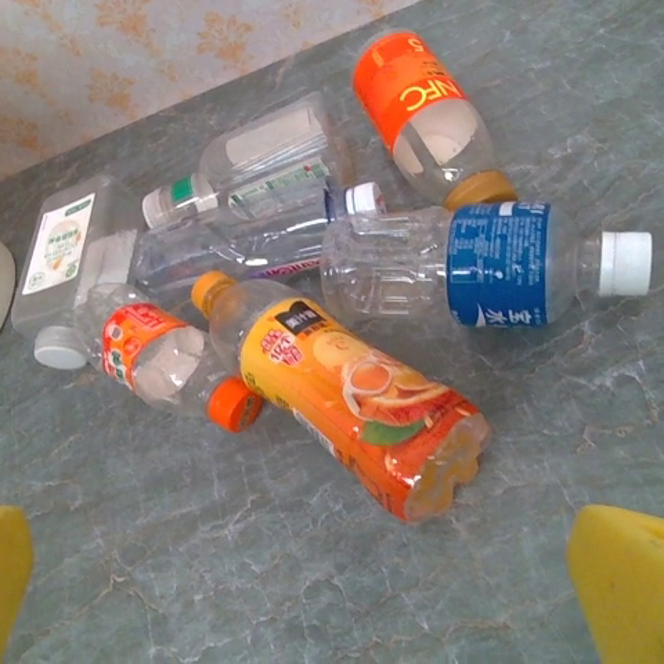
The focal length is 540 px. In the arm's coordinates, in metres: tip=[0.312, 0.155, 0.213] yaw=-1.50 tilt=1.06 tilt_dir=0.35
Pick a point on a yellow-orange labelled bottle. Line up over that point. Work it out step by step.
Yellow-orange labelled bottle: pixel (354, 394)
Where the gripper would land: (495, 603)
Error right in the image ~ -0.039 m
Error up in the image ~ 0.087 m
Image right, in the arm's axes = (cos(yaw), sin(yaw)) = (cos(-1.50), sin(-1.50)) = (0.071, -0.997)
Image up, in the arm's axes = (-sin(yaw), cos(yaw)) = (0.997, 0.071)
Move = error right * image right + error up * image up = -0.039 * (0.071, -0.997) + 0.087 * (0.997, 0.071) = (0.084, 0.045) m
New position = tip + move = (0.312, 0.155) + (0.084, 0.045) = (0.396, 0.200) m
Distance to move = sqrt(0.084**2 + 0.045**2) = 0.095 m
Lined up already (within 0.02 m)? 0.095 >= 0.02, so no
